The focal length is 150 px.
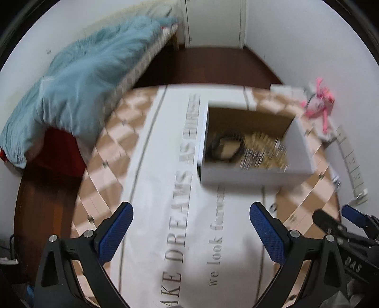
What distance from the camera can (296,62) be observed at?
0.719 metres

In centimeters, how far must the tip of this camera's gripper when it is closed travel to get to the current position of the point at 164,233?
11.3

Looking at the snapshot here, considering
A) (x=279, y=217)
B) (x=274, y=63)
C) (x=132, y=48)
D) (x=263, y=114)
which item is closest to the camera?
(x=279, y=217)

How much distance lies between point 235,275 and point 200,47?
8.104ft

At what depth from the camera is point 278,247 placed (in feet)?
0.200

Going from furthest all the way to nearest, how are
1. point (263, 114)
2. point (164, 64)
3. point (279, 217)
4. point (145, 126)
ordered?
point (164, 64) → point (145, 126) → point (263, 114) → point (279, 217)

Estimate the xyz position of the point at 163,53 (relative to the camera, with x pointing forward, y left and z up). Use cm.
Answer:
(168.5, 38.9, 157.4)

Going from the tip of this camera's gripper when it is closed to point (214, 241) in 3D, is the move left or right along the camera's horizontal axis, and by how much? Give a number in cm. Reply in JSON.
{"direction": "right", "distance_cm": 3.7}

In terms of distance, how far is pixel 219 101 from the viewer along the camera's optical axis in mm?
343

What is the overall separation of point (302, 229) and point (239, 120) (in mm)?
237

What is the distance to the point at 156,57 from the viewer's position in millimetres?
1616

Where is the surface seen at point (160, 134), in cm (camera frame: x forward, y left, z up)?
(29.9, 6.3, 5.4)

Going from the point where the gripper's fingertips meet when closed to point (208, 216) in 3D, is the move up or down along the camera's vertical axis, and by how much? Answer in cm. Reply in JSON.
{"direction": "down", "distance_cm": 5.2}

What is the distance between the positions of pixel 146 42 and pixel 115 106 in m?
0.490

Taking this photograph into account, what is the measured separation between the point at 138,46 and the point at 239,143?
671 millimetres

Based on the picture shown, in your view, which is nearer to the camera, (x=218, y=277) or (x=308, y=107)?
(x=218, y=277)

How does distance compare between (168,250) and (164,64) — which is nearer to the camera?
(168,250)

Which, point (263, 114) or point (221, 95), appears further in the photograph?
point (221, 95)

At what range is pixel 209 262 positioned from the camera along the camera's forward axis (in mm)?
176

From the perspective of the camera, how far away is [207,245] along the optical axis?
0.190 m

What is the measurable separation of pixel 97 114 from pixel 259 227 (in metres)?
0.434

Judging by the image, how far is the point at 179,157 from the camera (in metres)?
0.269

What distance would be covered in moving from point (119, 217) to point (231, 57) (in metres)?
2.042

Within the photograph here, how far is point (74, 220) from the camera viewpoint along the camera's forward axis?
212 millimetres

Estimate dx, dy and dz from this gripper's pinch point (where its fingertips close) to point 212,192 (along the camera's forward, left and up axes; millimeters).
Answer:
(101, -36, -16)

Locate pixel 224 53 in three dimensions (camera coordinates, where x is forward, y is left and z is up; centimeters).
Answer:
(158.3, -47.0, 150.4)

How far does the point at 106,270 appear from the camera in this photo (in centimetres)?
16.7
